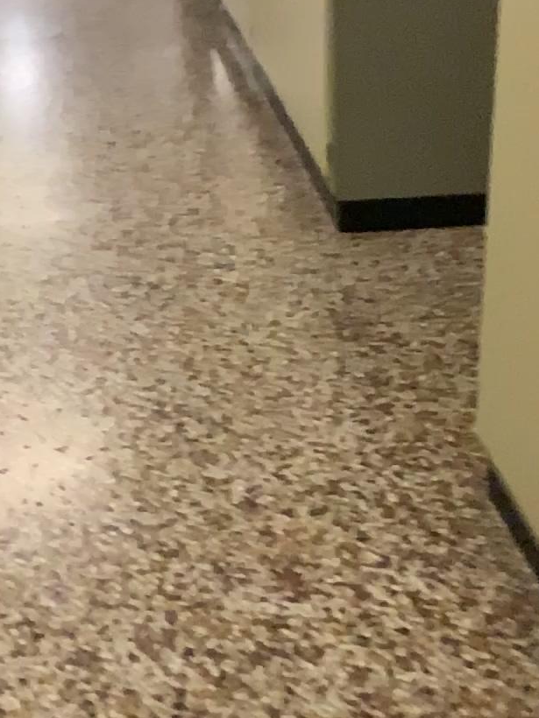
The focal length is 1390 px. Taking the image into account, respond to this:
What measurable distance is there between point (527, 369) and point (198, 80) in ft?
10.1

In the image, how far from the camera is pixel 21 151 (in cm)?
433

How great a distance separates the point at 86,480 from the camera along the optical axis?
2603 millimetres

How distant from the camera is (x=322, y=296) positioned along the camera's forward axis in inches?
131

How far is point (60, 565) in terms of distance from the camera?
92.7 inches

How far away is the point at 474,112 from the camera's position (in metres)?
3.45

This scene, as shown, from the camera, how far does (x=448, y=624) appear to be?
85.7 inches

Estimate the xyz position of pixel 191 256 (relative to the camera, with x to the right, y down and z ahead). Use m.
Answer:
(-0.20, -0.26, 3.57)

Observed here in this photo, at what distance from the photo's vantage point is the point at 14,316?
10.7ft

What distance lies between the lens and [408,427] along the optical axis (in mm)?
2740

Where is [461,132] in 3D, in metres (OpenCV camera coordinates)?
(0.48, -0.57, 3.49)

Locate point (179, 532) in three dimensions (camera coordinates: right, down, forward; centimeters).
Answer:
(-16, 31, 243)

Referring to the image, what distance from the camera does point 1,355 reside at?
3.09m
